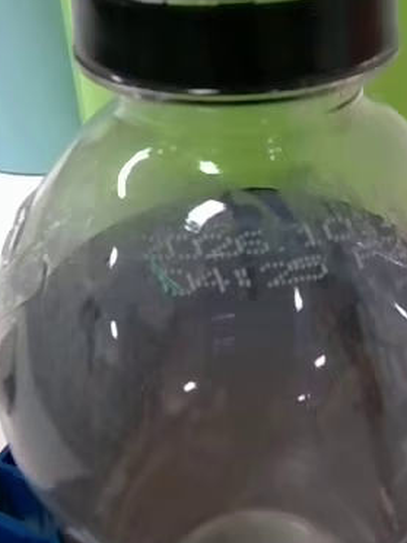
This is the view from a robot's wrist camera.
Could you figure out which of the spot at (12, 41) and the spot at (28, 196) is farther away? spot at (28, 196)
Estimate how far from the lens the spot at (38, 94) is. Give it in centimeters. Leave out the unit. 29.5
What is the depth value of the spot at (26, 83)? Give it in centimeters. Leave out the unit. 29.1
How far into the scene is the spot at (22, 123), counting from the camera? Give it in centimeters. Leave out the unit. 30.8
